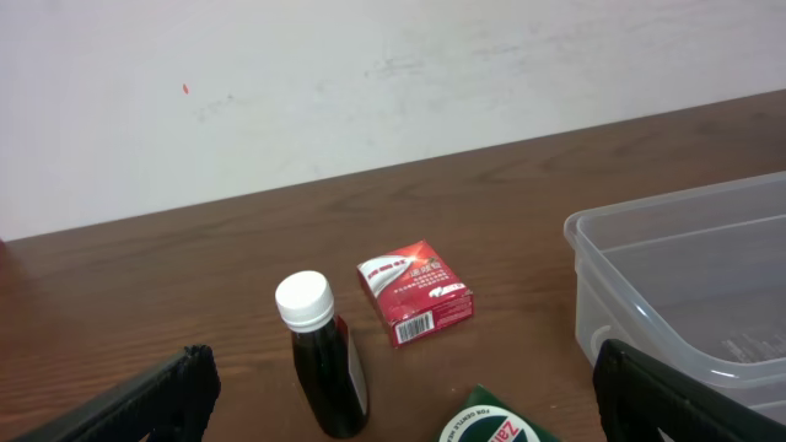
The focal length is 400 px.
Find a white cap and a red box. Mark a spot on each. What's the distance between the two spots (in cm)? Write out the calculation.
White cap: pixel (303, 295), depth ~ 22.0 cm
Red box: pixel (419, 294), depth ~ 31.7 cm
Offset across the image ~ 7.1 cm
Depth offset = 31.7 - 22.0 = 9.7 cm
Distance = sqrt(offset across the image**2 + depth offset**2) = sqrt(7.1**2 + 9.7**2) = 12.0 cm
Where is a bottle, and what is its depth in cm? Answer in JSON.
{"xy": [328, 368], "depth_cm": 23.1}
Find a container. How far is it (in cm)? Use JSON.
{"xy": [680, 252], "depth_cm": 27.9}
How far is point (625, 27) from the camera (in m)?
0.55
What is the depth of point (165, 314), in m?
0.40
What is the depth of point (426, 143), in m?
0.61
